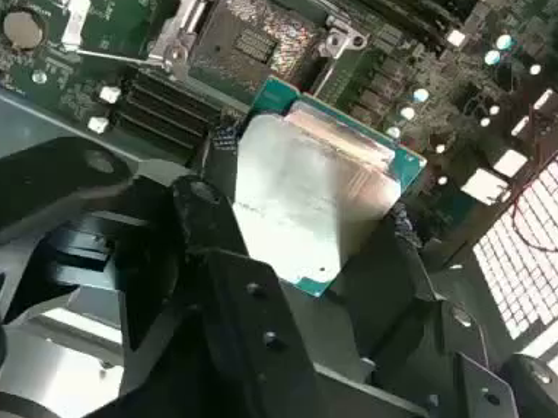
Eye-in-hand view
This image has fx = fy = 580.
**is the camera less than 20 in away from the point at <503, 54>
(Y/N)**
Y.

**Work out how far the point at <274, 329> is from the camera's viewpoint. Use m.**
Roughly 0.081 m.

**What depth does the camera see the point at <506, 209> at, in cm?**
Roughly 33.0 cm.

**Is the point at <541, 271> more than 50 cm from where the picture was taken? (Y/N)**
N.

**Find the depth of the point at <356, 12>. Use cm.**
Roughly 30.4 cm.

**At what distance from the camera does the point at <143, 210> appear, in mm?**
Roughly 108 mm.

